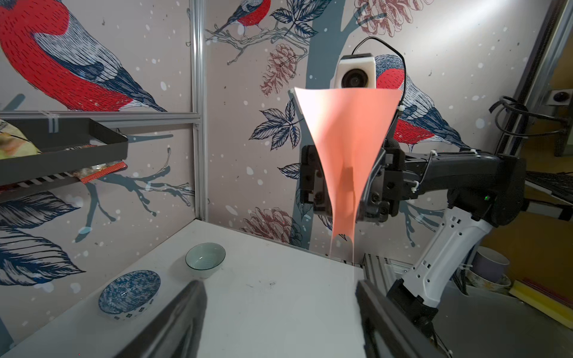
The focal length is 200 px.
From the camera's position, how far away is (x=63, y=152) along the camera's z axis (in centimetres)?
31.0

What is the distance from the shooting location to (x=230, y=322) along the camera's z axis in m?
0.489

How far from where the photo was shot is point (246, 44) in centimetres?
71.0

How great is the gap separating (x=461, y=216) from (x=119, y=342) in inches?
29.37

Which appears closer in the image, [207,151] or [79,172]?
[79,172]

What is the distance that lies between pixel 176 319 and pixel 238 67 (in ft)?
2.615

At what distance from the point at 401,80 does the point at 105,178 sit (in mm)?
905

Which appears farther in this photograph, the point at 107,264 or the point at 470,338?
the point at 107,264

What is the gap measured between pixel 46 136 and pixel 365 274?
2.889 feet

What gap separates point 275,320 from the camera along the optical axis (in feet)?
1.658

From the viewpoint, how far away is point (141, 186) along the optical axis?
673mm

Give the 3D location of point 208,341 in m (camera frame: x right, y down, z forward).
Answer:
(-0.164, 0.346, 0.445)

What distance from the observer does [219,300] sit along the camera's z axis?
53.8 centimetres

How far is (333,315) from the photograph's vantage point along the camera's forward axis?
0.536m

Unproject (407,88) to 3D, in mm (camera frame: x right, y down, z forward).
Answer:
(385, -250, 621)

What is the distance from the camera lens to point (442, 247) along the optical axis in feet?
1.348

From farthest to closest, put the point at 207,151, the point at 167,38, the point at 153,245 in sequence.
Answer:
the point at 207,151, the point at 153,245, the point at 167,38

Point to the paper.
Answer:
(343,130)
